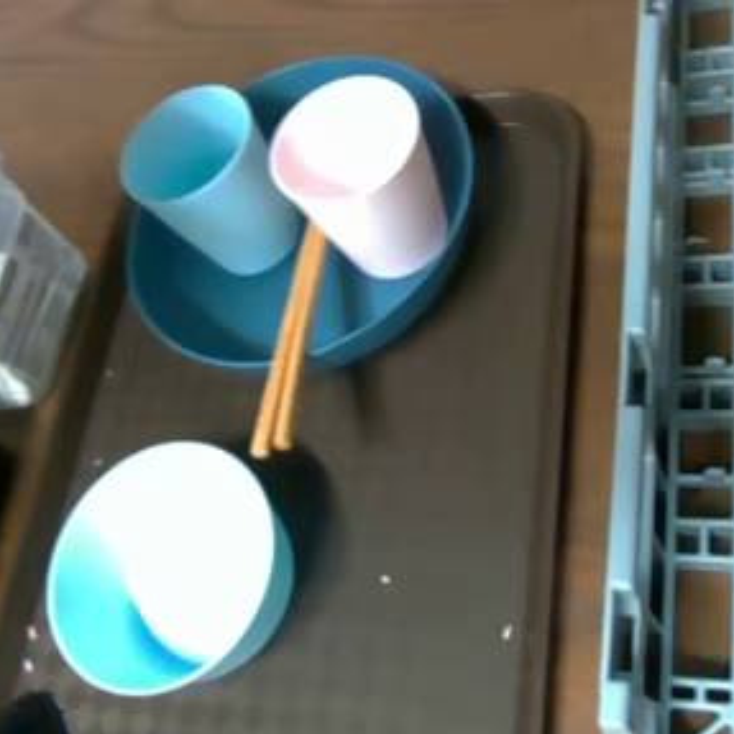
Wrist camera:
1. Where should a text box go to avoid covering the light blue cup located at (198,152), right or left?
right
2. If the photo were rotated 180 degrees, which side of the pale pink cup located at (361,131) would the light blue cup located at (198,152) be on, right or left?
right
